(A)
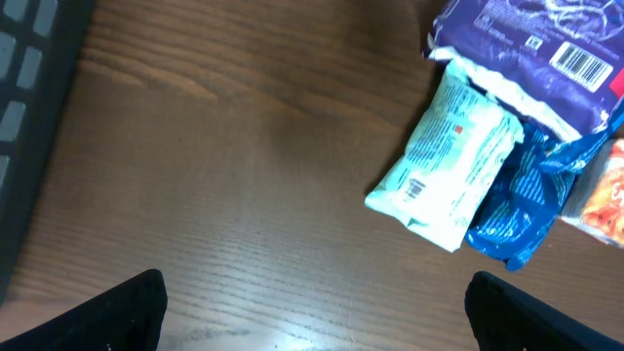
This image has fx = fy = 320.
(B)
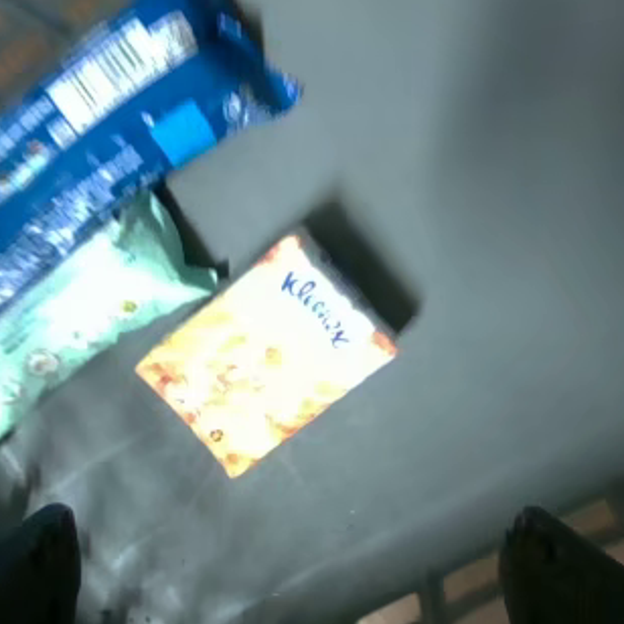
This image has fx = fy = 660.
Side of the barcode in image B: left.
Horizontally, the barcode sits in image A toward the right.
